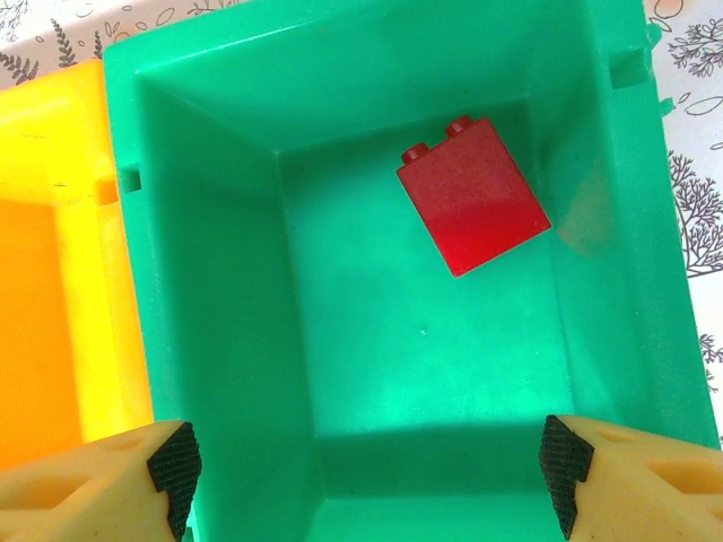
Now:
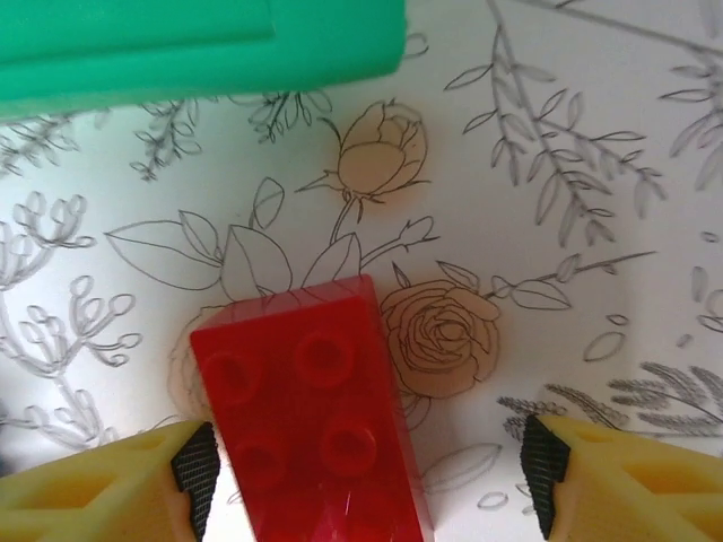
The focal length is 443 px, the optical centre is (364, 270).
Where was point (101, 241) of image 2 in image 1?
out of view
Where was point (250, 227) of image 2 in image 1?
out of view
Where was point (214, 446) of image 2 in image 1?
on the gripper
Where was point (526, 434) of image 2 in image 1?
on the gripper
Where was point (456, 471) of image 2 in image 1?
out of view
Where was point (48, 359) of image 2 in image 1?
out of view
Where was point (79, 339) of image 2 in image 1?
out of view
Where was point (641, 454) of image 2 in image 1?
on the gripper
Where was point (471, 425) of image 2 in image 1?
out of view
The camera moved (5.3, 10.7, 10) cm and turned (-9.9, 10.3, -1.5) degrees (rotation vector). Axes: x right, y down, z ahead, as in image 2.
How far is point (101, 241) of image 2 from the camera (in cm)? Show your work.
In image 1: out of view, so can't triangulate
Estimated depth ≈ 9.4 cm
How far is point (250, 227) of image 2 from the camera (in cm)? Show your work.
In image 1: out of view, so can't triangulate
Estimated depth ≈ 9.1 cm
